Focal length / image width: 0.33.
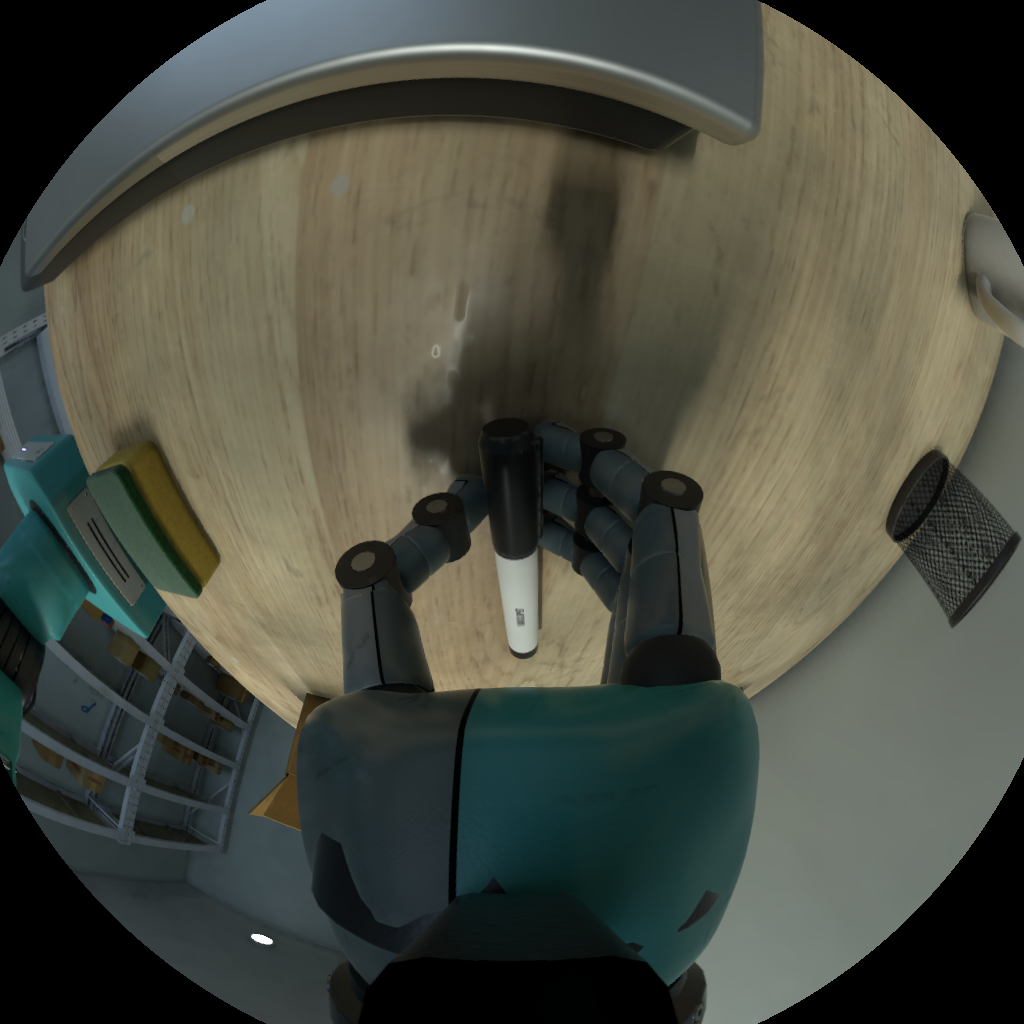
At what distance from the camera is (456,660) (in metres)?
0.222

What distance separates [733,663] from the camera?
0.826 feet

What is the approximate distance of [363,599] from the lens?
2.91 inches

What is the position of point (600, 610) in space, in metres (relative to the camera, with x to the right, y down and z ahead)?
(0.050, 0.055, 0.183)

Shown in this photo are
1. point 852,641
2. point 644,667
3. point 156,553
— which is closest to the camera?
point 644,667

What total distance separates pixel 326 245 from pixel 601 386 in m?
0.102

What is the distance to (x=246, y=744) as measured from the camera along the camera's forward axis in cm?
213.8

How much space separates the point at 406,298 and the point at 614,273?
6.3 cm

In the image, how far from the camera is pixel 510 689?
0.139 ft

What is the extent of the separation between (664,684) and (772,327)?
0.124m

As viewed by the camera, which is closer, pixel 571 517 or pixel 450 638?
pixel 571 517

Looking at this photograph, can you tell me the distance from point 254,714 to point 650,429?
3.985m

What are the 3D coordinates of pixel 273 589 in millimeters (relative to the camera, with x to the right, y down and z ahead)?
(-153, 50, 179)

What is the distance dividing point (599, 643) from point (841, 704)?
1.056 ft

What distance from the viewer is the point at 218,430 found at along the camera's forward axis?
110 millimetres

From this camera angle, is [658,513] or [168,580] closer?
[658,513]

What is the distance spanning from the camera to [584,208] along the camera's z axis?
0.226 feet

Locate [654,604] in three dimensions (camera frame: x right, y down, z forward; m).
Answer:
(0.022, 0.014, 0.049)

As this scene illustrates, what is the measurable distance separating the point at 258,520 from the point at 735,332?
0.224 metres

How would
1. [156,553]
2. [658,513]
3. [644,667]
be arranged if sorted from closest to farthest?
[644,667] < [658,513] < [156,553]

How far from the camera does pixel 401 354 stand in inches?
3.86

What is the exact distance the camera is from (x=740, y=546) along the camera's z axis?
0.153 meters
